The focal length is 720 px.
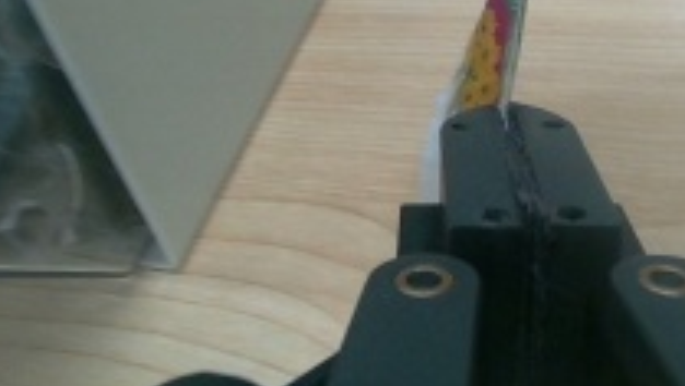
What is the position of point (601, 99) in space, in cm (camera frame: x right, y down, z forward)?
(7.0, -2.5, 18.4)

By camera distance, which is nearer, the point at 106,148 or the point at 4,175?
the point at 4,175

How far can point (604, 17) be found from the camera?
0.657 feet

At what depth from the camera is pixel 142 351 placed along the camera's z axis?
18.8 centimetres

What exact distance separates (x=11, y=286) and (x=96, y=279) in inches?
1.09

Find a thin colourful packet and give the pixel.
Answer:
(493, 40)

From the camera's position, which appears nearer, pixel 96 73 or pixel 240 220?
pixel 96 73

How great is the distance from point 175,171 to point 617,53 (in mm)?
124

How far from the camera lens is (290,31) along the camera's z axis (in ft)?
0.762

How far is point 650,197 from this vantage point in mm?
163

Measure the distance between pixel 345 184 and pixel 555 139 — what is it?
3.96 inches

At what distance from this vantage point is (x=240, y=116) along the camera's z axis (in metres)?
0.214

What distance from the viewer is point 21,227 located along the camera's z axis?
0.167 metres

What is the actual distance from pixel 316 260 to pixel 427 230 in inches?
3.92

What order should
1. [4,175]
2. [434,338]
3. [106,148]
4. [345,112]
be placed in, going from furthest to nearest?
[345,112], [106,148], [4,175], [434,338]

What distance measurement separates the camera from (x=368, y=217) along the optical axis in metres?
0.188

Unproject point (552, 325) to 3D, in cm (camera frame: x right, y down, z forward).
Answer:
(2.4, 1.5, 7.9)

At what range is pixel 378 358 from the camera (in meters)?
0.062
